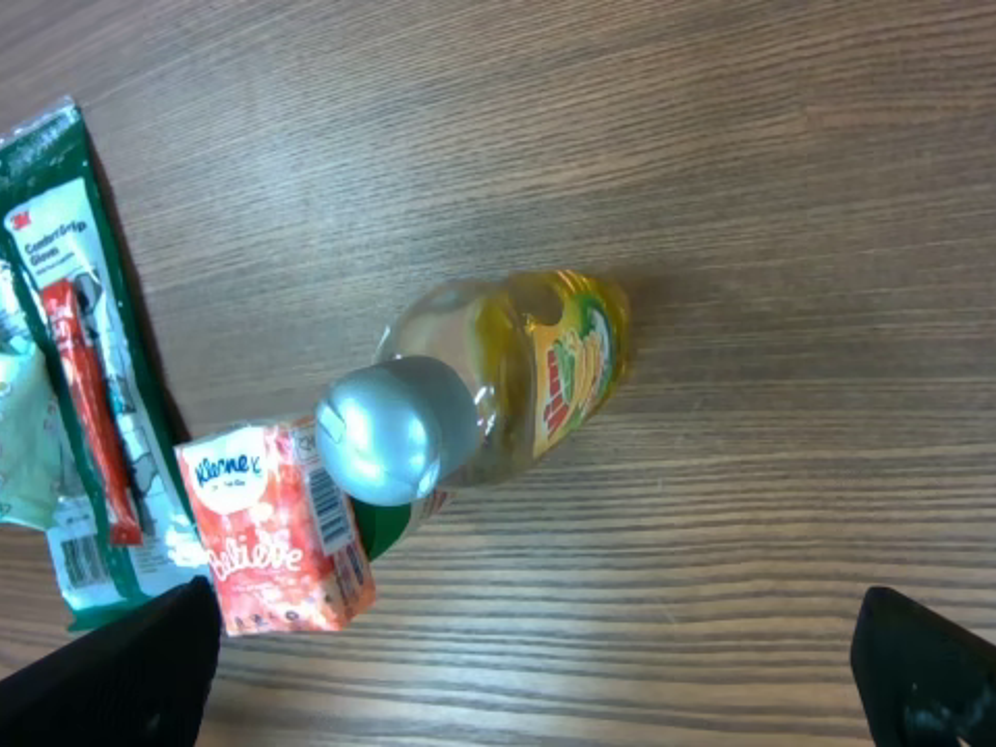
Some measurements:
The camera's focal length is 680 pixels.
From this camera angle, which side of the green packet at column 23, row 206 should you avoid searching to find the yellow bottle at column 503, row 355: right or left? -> left
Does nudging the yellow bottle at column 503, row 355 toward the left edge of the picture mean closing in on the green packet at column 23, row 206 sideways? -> yes
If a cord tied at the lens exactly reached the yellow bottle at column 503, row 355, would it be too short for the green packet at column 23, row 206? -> yes
